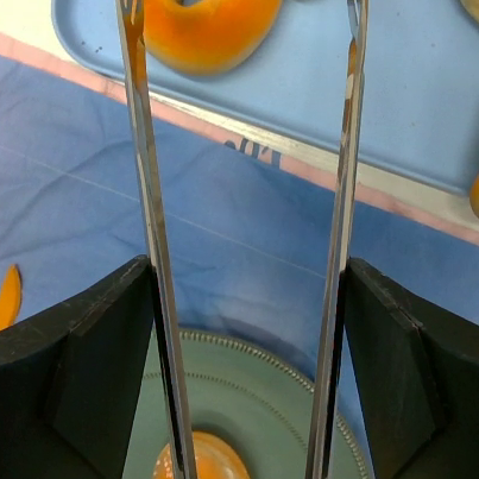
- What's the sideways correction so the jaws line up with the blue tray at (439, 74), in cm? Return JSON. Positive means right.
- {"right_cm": 10.5}
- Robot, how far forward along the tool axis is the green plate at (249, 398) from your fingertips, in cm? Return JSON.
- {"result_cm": 0.7}
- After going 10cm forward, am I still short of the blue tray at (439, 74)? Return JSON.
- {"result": true}
